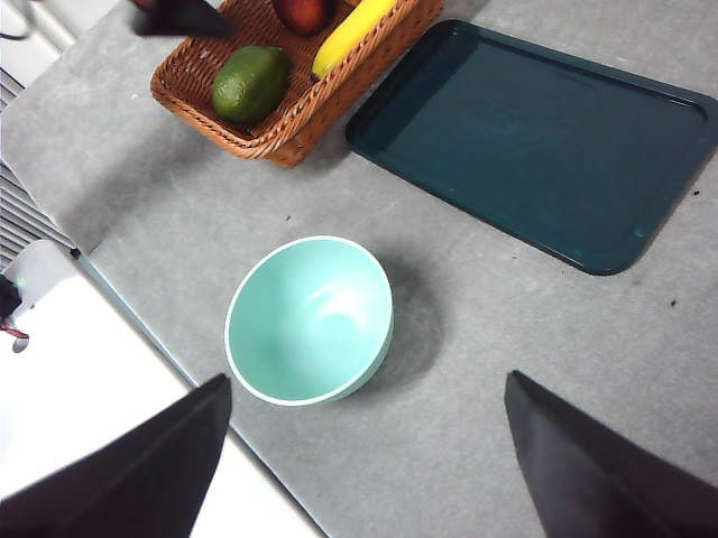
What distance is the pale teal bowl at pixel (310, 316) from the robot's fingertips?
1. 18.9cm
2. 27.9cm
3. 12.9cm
2
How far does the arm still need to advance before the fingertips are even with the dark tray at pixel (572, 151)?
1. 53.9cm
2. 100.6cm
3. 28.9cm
3
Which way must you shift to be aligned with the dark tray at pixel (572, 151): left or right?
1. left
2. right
2
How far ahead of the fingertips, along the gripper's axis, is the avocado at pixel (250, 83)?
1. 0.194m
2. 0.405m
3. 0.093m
2
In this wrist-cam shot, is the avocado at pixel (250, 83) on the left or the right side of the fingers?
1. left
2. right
1
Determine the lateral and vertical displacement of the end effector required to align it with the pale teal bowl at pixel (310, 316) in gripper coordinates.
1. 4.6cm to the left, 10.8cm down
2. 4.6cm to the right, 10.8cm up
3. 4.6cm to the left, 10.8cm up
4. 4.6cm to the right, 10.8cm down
1
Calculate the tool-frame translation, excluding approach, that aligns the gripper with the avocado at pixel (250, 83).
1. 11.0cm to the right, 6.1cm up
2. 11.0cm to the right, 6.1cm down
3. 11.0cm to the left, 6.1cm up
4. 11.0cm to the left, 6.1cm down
3
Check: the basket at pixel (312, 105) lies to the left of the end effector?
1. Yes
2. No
1
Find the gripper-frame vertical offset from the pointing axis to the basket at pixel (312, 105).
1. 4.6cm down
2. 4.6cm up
2
